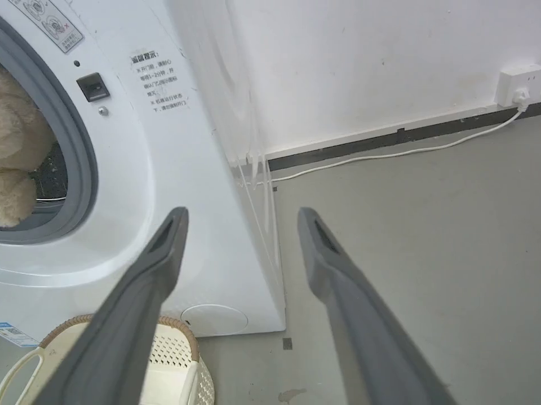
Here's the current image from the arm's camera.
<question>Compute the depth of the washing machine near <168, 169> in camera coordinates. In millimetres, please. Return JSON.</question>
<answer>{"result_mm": 261}</answer>
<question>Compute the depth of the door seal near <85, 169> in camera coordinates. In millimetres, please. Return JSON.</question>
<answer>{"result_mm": 277}</answer>
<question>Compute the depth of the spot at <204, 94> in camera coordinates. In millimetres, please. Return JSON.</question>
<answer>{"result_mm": 223}</answer>
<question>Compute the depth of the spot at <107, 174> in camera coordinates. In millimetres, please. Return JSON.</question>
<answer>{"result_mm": 285}</answer>
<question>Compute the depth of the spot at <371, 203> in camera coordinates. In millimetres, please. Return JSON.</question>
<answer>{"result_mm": 722}</answer>
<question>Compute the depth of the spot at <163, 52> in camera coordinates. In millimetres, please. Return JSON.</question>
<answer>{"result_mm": 197}</answer>
